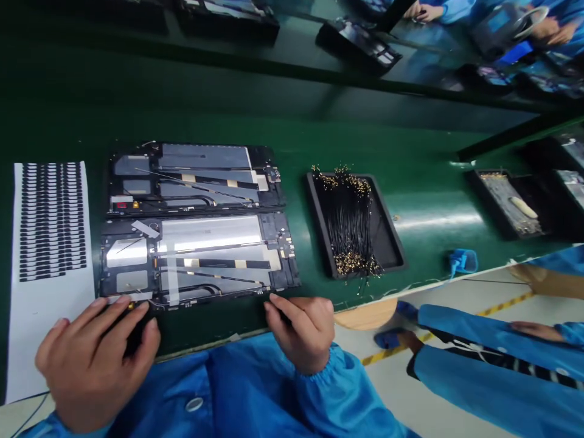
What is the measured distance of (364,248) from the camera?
0.36 metres

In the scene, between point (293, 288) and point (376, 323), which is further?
point (376, 323)

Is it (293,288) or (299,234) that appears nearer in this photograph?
(293,288)

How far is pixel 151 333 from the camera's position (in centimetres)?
18.8

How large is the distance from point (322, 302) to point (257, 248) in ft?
0.41

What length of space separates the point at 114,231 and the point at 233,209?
0.15 m

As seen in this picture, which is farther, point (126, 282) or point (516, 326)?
point (516, 326)

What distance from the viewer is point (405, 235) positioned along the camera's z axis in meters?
0.43

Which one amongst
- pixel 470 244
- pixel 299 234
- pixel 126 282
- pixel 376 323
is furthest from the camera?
pixel 376 323

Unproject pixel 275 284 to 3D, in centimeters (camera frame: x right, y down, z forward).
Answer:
(-2.5, 12.0, 26.4)

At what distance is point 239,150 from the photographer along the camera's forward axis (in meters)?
0.31

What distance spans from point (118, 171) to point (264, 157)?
21.6 cm

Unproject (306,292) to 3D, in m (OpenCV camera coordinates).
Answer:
(0.019, 0.150, 0.301)

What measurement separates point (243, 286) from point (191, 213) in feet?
0.49

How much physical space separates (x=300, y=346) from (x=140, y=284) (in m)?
0.21

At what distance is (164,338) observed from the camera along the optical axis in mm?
205

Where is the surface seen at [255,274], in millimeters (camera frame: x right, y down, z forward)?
(-53, 102, 259)

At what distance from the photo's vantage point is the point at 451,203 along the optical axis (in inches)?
21.59

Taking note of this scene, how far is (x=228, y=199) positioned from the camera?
275 millimetres

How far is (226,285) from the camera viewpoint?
0.24 metres

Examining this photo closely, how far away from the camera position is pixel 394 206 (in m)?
0.45

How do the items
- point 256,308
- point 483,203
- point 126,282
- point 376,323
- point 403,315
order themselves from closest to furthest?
point 126,282 < point 256,308 < point 483,203 < point 376,323 < point 403,315

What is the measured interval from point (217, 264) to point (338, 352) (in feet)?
0.80
